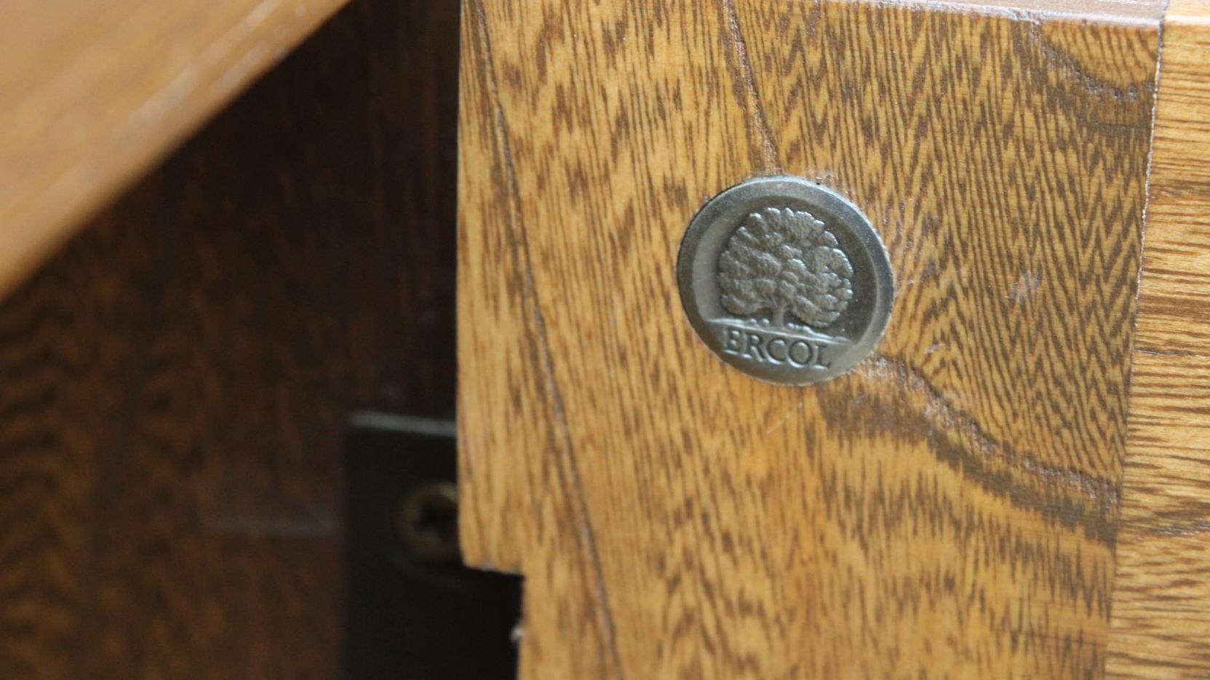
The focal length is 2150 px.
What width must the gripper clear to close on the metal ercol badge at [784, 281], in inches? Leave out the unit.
0.7
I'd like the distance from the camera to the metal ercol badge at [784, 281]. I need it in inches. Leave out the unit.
7.3
